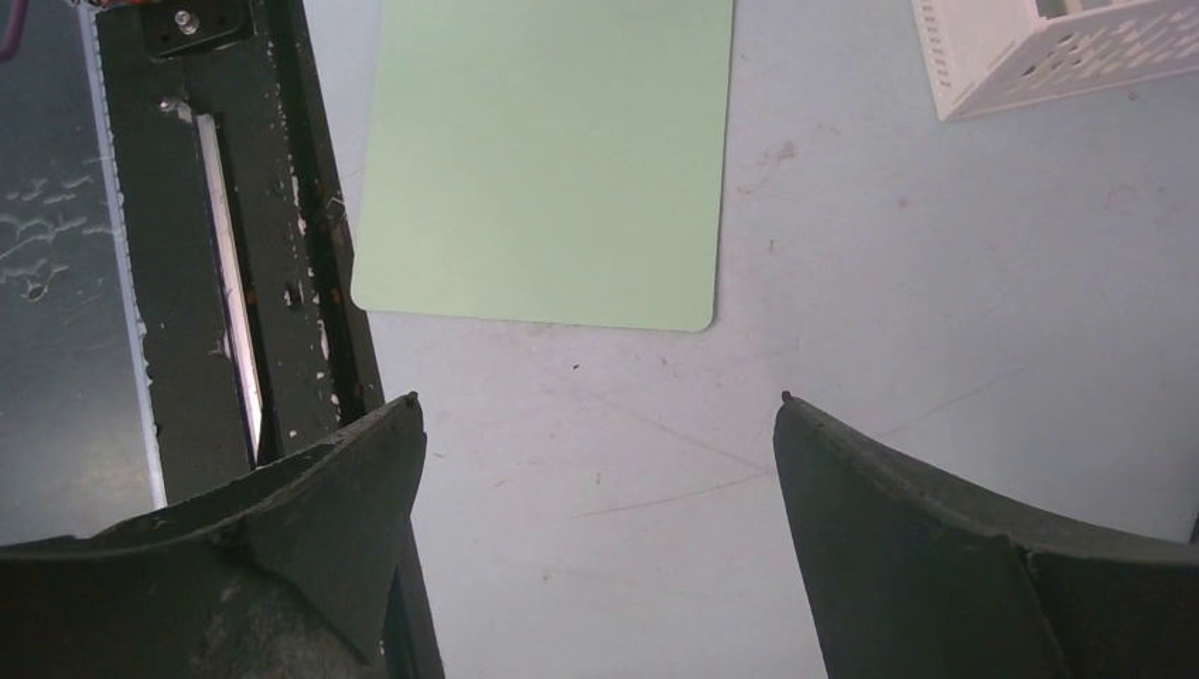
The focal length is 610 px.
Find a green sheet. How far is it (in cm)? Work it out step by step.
Pixel: (547, 152)
Edges: (370, 143), (721, 166)
Size in the image = √((721 − 370)² + (166 − 143)²) = 352 px
True size ≈ 21.8 cm
Depth = focal length × true size ÷ size in the image = 610 × 21.8 ÷ 352 = 37.8 cm
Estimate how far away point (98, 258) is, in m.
0.391
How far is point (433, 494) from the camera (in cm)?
35.7
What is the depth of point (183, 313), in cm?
38.1
